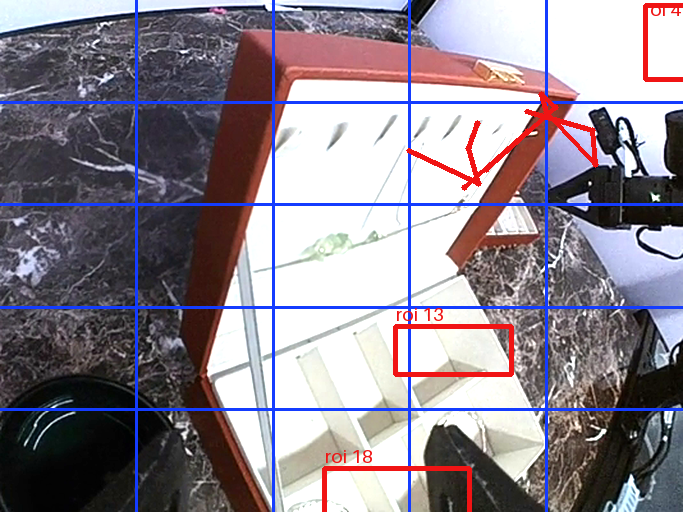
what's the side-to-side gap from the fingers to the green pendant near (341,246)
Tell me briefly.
It's 2.0 centimeters right.

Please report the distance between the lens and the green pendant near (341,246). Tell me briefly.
Depth: 23.0 centimeters.

